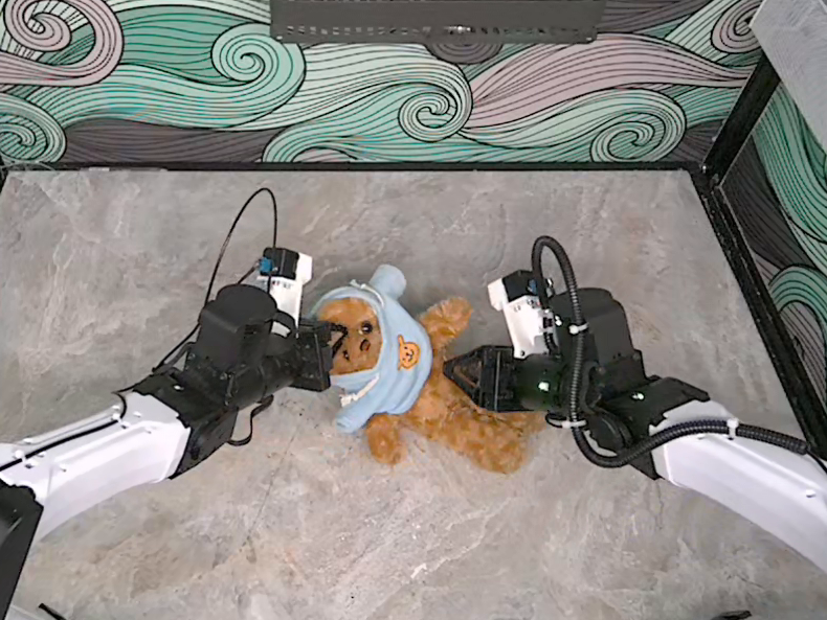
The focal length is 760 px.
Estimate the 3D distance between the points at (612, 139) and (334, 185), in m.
0.463
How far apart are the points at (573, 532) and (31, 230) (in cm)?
85.4
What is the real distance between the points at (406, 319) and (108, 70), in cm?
60.0
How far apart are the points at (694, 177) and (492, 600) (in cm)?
76.6
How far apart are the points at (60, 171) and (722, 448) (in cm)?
102.4
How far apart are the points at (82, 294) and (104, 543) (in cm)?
35.6
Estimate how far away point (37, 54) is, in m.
1.117
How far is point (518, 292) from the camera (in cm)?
79.2
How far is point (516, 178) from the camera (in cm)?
122.3
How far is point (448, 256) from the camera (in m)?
1.126
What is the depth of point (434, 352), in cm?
87.8
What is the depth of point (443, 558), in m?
0.845
